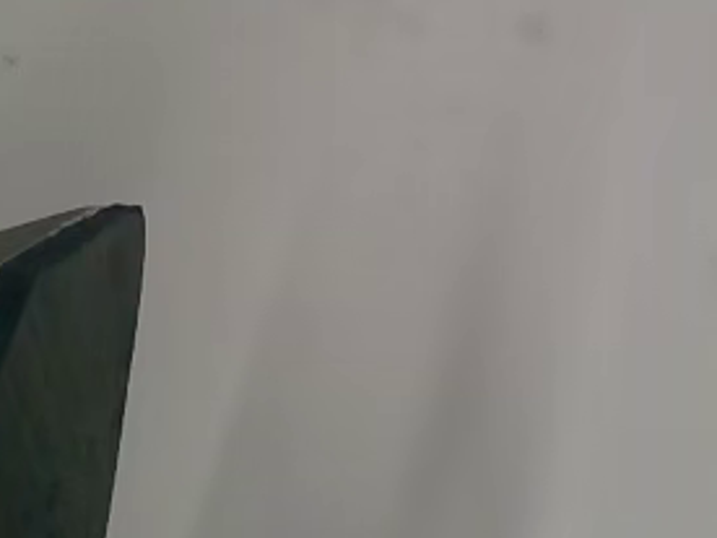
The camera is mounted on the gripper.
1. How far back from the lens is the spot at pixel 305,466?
Estimated at 0.141 m.
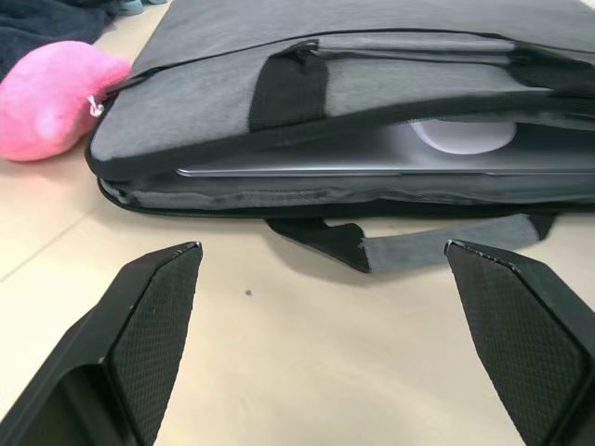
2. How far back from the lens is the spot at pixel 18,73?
Estimated at 0.265 m.
